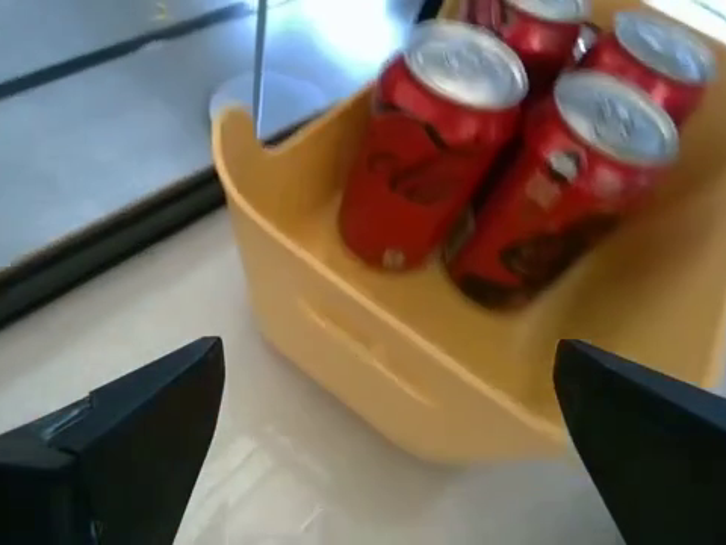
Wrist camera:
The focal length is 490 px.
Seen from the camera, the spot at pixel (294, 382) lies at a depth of 248 millimetres.
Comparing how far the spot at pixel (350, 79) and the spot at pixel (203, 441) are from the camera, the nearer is the spot at pixel (203, 441).
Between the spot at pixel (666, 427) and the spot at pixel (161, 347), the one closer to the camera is the spot at pixel (666, 427).
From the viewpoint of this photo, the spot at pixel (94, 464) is 59 millimetres away.
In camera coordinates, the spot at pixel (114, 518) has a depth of 63 millimetres.
